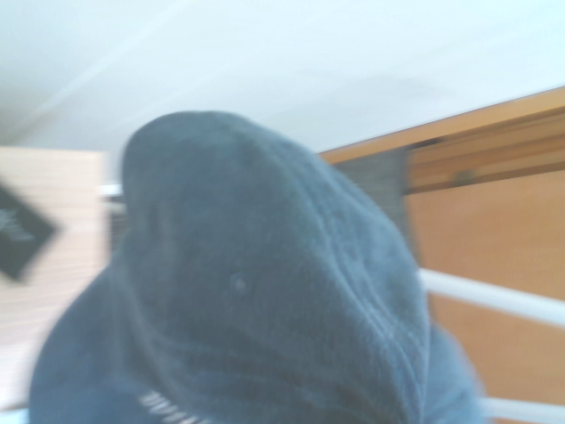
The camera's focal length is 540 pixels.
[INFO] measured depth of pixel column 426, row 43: 518 mm.
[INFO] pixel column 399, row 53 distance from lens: 539 mm.
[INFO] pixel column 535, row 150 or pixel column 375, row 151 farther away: Pixel column 535, row 150.
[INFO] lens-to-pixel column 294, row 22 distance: 457 mm.
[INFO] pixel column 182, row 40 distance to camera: 475 mm.
